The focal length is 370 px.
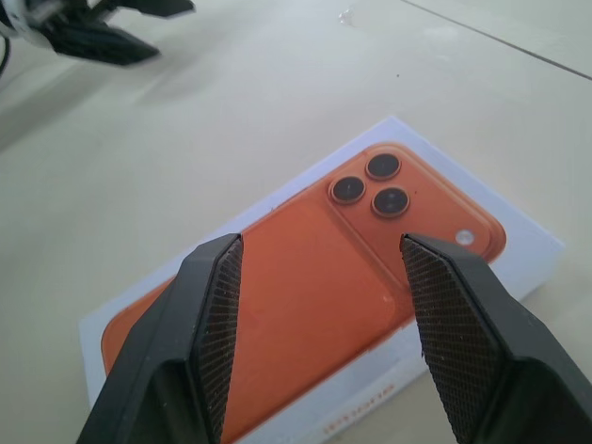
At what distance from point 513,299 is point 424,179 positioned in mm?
106

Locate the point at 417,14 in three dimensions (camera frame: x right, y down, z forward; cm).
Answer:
(9.3, -15.9, 28.2)

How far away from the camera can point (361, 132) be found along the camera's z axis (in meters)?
0.223

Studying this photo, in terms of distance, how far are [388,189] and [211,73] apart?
21.1cm

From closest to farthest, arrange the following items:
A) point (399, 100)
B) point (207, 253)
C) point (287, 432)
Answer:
point (207, 253)
point (287, 432)
point (399, 100)

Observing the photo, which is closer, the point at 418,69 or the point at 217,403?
the point at 217,403

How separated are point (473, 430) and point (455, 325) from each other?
0.018 meters

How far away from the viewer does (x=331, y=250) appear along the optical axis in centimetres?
16.1

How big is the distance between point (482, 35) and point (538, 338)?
250 millimetres

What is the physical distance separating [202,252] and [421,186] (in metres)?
0.114

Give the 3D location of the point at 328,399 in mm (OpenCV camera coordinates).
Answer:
(12, 62, 130)

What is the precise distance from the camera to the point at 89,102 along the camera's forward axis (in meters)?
0.337

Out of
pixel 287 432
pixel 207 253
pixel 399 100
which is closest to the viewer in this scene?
pixel 207 253

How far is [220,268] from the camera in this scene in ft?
0.254

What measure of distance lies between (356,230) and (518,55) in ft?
0.543

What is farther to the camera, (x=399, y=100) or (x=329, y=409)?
(x=399, y=100)

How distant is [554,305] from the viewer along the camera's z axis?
0.141 m

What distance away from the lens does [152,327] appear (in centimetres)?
6.3

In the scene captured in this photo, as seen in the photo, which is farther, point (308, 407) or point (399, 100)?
point (399, 100)

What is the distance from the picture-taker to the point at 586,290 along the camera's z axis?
0.461ft

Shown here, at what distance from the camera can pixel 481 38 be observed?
245 mm

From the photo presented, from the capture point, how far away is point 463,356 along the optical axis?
7.0 centimetres

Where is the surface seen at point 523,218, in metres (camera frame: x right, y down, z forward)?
(0.096, -0.001, 0.157)
